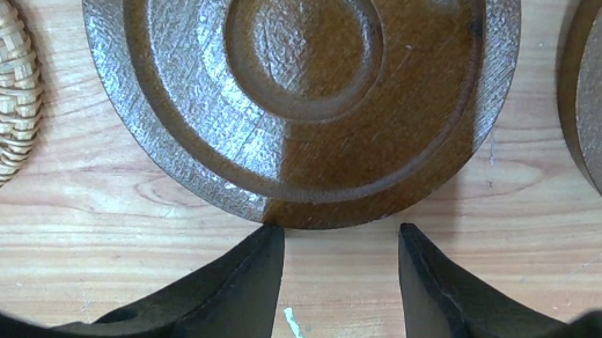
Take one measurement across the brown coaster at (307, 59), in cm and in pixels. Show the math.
Physical size ≈ 10.7 cm
Opposite edges: (96, 64), (514, 64)
Size in the image = 514 − 96 = 418 px
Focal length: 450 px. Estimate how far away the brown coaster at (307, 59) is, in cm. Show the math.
Depth = focal length × physical size ÷ size in the image = 450 × 10.7 ÷ 418 = 11.5 cm
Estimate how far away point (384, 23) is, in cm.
11.2
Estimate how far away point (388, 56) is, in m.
0.115
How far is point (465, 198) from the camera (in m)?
0.143
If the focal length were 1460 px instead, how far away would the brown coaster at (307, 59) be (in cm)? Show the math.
Depth = focal length × physical size ÷ size in the image = 1460 × 10.7 ÷ 418 = 37.4 cm
